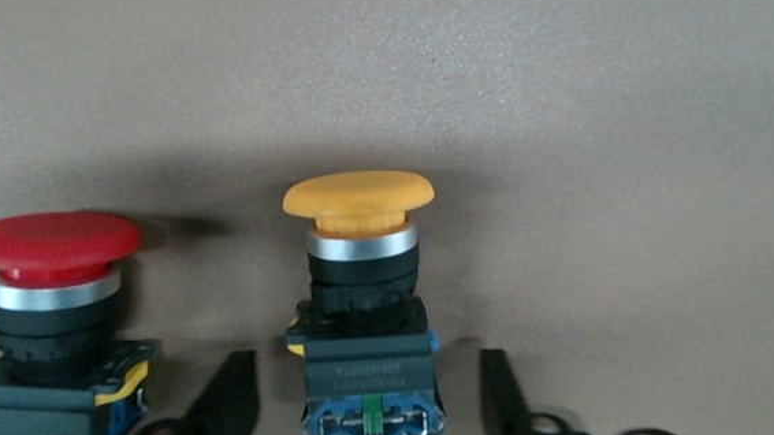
- If a person has spotted the yellow button located at x=361, y=260, is looking rightward in the picture the right advice for finding the red button located at x=51, y=287?
- No.
- If this photo were rotated 90 degrees counterclockwise, would the yellow button located at x=361, y=260 end up below or above the red button located at x=51, y=287?
- Above.
